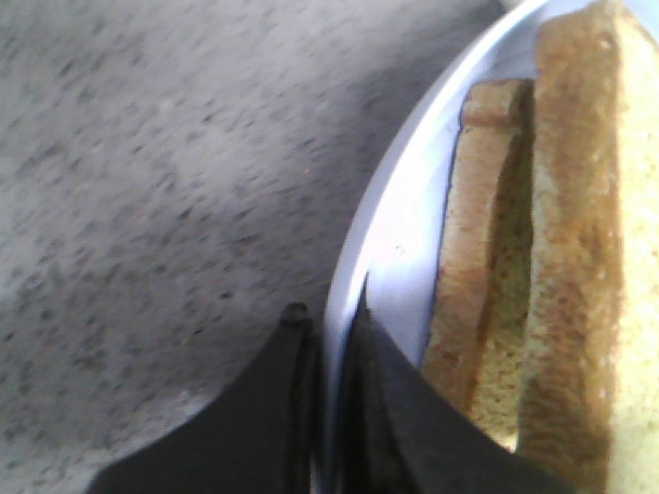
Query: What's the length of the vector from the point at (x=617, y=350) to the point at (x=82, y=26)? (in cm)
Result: About 14.6 centimeters.
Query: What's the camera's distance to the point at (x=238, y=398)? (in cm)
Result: About 7.3 centimeters.
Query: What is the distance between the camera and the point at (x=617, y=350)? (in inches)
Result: About 3.9 inches.
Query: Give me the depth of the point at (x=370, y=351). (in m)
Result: About 0.088 meters.
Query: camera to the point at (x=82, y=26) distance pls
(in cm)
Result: About 13.8 centimeters.
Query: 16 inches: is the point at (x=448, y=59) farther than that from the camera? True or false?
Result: False.
